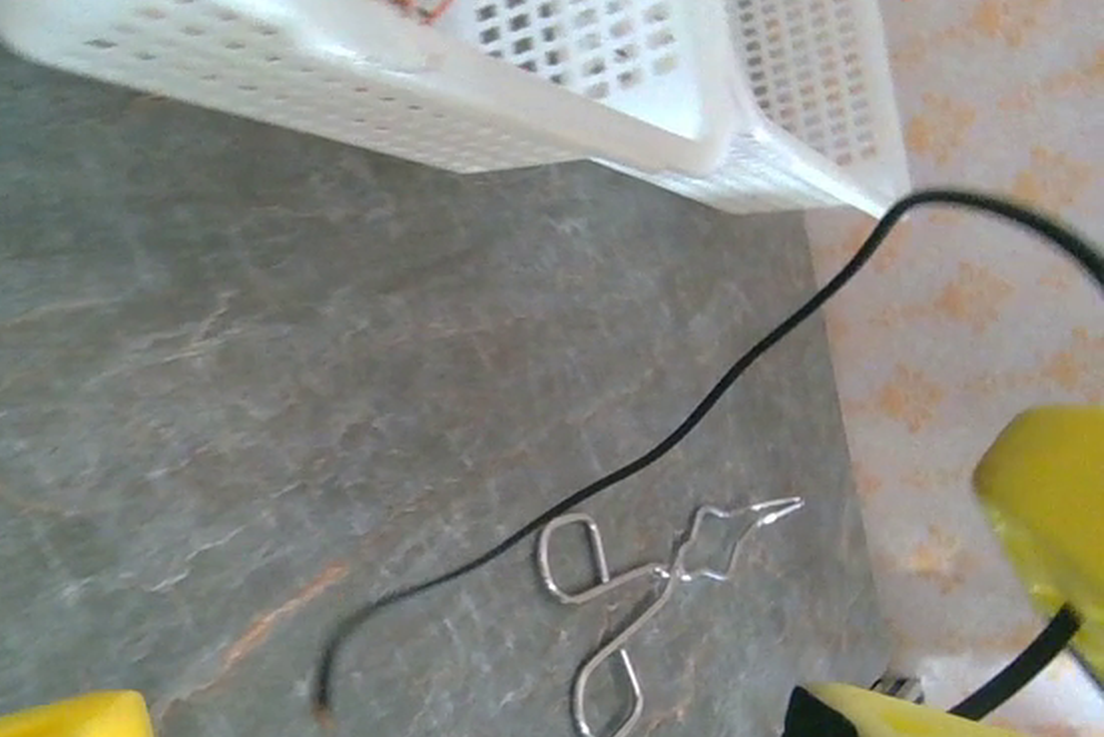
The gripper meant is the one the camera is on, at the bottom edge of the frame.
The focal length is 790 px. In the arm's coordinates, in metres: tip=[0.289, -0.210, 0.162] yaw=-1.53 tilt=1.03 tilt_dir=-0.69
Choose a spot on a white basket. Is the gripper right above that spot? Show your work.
White basket: pixel (725, 78)
Going straight down, the gripper lands at: (25, 681)
Offset right in the picture ≈ 0.184 m
Offset up in the picture ≈ 0.213 m
Picture right, in the arm's axes = (cos(yaw), sin(yaw)) = (cos(-1.53), sin(-1.53)) = (0.041, -0.999)
Picture up, in the arm's axes = (-sin(yaw), cos(yaw)) = (0.999, 0.041)
Move = offset right × picture right + offset up × picture up = 0.184 × (0.041, -0.999) + 0.213 × (0.999, 0.041) = (0.220, -0.175) m
New position = tip + move = (0.289, -0.210) + (0.220, -0.175) = (0.509, -0.385) m
Distance to move = √(0.220² + (-0.175)²) = 0.281 m
Lined up (within 0.02 m)? 0.281 ≥ 0.02, so no
